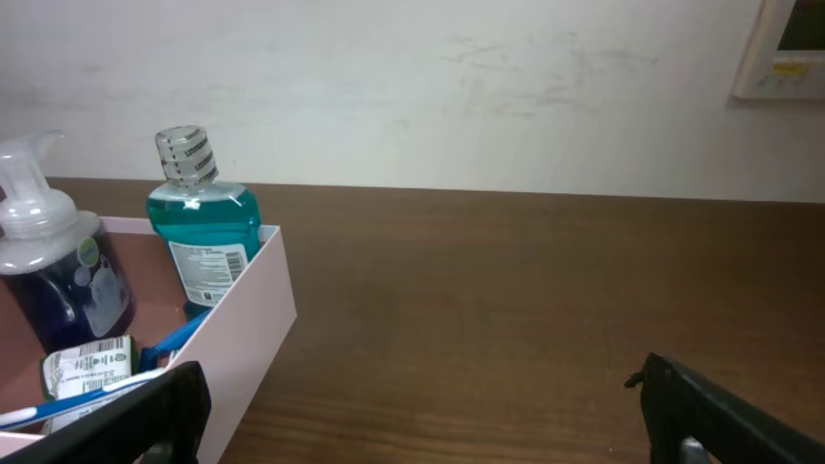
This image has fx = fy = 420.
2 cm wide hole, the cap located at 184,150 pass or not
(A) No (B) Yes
A
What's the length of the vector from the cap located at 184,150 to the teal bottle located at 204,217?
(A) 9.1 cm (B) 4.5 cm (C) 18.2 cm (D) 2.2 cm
B
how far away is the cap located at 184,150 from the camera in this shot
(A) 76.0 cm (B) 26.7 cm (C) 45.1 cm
B
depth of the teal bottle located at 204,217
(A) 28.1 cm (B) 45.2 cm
A
